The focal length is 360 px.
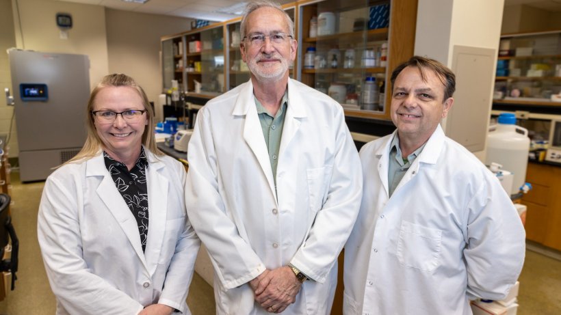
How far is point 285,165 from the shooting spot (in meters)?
1.25

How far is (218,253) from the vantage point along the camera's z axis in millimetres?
1230

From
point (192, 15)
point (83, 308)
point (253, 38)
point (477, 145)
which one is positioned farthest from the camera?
point (192, 15)

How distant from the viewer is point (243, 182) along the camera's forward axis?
1.26m

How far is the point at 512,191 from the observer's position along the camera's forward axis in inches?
81.4

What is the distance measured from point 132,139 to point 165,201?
9.2 inches

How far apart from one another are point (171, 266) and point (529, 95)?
4751 millimetres

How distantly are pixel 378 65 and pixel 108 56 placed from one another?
5257 millimetres

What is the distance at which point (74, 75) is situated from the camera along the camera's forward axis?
4.94 meters

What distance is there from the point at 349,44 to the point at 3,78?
213 inches

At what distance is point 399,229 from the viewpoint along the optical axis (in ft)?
3.90

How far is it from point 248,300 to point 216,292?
0.57 feet

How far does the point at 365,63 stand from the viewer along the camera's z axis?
255cm

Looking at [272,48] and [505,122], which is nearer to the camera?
[272,48]

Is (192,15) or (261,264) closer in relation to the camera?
(261,264)

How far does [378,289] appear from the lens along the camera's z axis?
1.23 meters

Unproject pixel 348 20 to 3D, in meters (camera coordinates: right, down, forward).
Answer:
(0.51, -1.02, 2.69)

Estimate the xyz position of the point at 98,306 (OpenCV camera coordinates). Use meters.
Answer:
(-0.55, 0.45, 1.09)

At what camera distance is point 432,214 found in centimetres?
114

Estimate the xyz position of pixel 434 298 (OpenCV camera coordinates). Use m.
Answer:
(0.49, 0.45, 1.14)

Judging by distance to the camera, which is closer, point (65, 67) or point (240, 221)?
point (240, 221)

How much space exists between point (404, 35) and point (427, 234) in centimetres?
132

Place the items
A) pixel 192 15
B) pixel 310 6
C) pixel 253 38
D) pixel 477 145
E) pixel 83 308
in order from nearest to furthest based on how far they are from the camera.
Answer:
pixel 83 308 < pixel 253 38 < pixel 477 145 < pixel 310 6 < pixel 192 15
